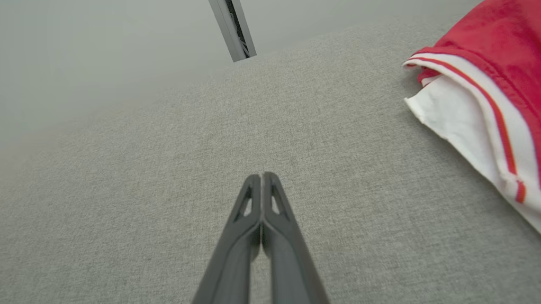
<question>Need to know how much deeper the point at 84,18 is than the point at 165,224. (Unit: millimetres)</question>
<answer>It's 416 mm farther away.</answer>
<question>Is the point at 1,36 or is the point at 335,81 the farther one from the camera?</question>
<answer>The point at 1,36, by depth.</answer>
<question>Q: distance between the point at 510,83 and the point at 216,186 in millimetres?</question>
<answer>Close to 193 mm.</answer>
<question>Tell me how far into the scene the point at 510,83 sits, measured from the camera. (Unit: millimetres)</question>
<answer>The depth is 148 mm.</answer>
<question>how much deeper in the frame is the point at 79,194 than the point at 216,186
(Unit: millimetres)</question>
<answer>The point at 79,194 is 41 mm farther back.</answer>
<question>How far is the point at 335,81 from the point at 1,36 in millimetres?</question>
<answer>My estimate is 839 mm.</answer>
